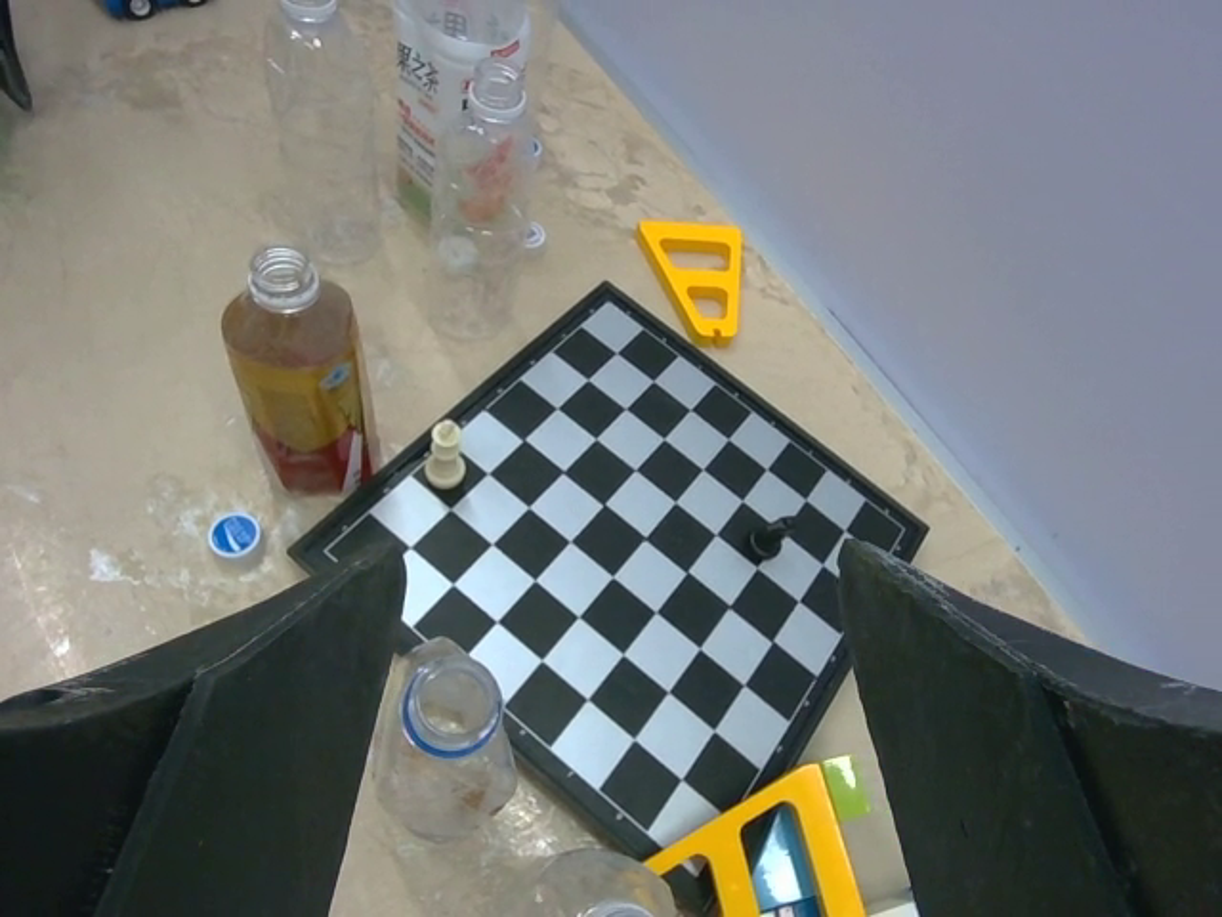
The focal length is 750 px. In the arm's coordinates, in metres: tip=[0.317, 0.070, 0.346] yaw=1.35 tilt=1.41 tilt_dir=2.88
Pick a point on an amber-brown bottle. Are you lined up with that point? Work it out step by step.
Amber-brown bottle: at (291, 335)
Going straight down, the gripper lands at: (490, 783)
Error right in the image ≈ -0.123 m
Error up in the image ≈ 0.177 m
Image right, in the arm's axes = (cos(yaw), sin(yaw)) = (cos(1.35), sin(1.35)) = (0.219, 0.976)
Image up, in the arm's axes = (-sin(yaw), cos(yaw)) = (-0.976, 0.219)
Move = error right × image right + error up × image up = -0.123 × (0.219, 0.976) + 0.177 × (-0.976, 0.219) = (-0.200, -0.081) m
Target = tip + move = (0.317, 0.070) + (-0.200, -0.081) = (0.117, -0.011) m
Distance to move = √((-0.200)² + (-0.081)²) = 0.216 m
Lined up (within 0.02 m)? 0.216 ≥ 0.02, so no
